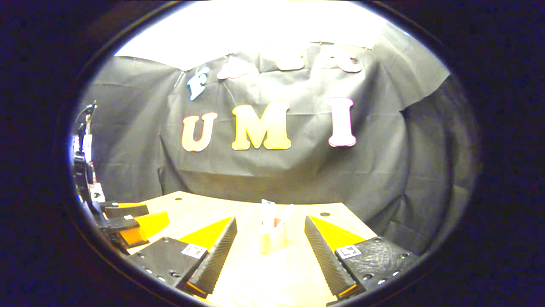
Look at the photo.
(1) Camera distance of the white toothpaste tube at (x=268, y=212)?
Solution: Around 33.2 cm
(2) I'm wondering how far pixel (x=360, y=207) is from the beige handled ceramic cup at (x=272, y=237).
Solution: Around 58.5 cm
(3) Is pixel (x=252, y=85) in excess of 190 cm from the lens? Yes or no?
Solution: No
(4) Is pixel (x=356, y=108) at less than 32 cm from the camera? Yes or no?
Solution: No
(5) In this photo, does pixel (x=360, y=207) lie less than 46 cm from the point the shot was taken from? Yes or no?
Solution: No
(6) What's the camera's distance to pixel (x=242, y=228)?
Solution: Around 43.9 cm
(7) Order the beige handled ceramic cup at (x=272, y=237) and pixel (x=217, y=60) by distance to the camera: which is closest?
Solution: The beige handled ceramic cup at (x=272, y=237)
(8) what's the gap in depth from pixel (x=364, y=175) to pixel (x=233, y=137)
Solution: Around 21.9 cm
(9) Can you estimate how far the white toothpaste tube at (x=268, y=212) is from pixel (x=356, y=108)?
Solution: Around 71.2 cm
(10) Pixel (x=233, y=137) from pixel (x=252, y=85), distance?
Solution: Around 42.4 cm
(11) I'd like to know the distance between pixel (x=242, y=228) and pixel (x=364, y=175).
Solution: Around 66.0 cm
